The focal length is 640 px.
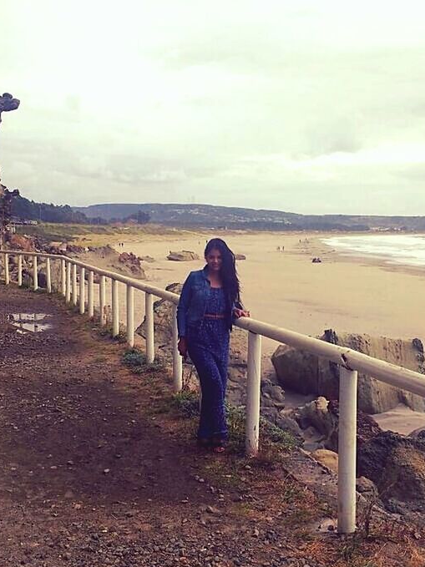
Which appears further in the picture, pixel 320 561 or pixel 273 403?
pixel 273 403

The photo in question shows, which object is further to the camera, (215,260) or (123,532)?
(215,260)

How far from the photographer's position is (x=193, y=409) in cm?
649

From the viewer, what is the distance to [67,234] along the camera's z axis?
2487 inches

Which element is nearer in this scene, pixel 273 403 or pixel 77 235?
pixel 273 403

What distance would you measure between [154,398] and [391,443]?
2.57 m

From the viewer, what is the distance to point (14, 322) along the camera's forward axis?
1248 cm

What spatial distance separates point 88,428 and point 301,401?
4.72m

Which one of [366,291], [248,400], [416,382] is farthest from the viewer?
[366,291]

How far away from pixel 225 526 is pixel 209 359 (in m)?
1.59

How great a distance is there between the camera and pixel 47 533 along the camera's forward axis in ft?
13.1

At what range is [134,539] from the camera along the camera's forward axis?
3.92m

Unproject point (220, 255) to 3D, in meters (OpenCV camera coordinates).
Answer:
(0.07, -0.23, 5.31)

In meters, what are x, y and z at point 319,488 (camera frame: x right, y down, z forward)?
(0.78, 1.50, 4.64)

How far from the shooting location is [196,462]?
521 centimetres

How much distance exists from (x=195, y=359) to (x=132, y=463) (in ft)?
3.26

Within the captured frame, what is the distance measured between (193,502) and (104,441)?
1579 mm

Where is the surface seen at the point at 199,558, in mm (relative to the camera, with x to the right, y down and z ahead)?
(-77, 1590, 3677)

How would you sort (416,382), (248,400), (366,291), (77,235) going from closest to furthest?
1. (416,382)
2. (248,400)
3. (366,291)
4. (77,235)

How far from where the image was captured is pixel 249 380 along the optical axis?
5.04m

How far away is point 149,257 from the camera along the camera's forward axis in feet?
156

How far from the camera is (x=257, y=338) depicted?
5.14 m

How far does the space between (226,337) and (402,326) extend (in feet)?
43.5
